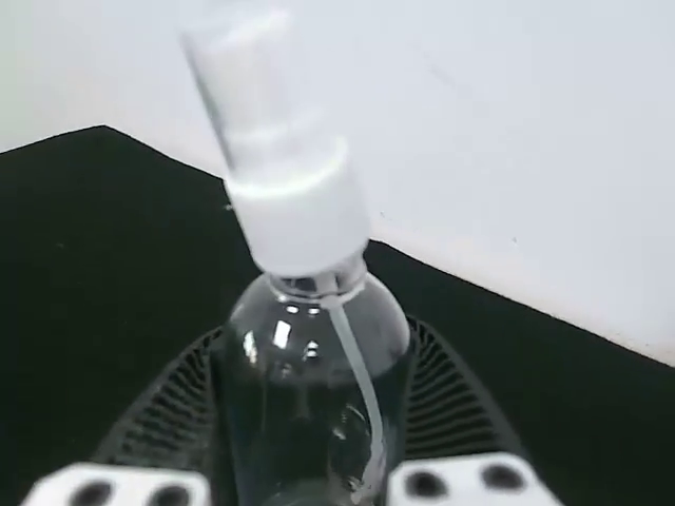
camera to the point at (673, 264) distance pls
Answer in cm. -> 23.4 cm
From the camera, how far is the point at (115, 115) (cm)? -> 42.5 cm
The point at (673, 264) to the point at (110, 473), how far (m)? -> 0.258 m
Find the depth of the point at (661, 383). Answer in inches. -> 9.0 in
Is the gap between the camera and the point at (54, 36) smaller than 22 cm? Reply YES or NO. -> NO
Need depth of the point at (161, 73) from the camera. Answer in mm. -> 373 mm
